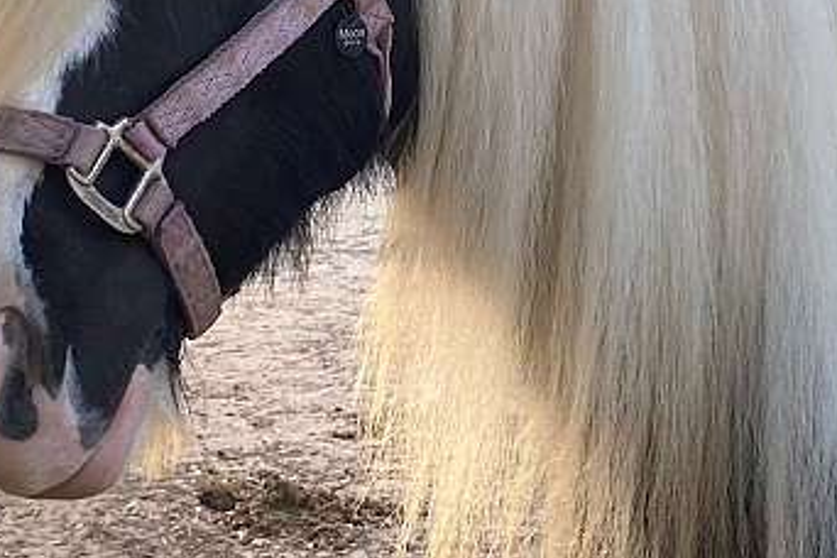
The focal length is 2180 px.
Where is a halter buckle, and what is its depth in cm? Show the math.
Location: (135, 192)
Edge pixels: (113, 228), (123, 118)
Apparent size = sqrt((123 - 113)**2 + (228 - 118)**2) = 110 px
Physical size ~ 6.3 cm
Distance = focal length * physical size / apparent size = 2180 * 6.3 / 110 = 124.9 cm
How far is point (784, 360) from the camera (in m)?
1.366
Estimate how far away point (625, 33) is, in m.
1.361
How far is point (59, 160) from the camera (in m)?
1.229
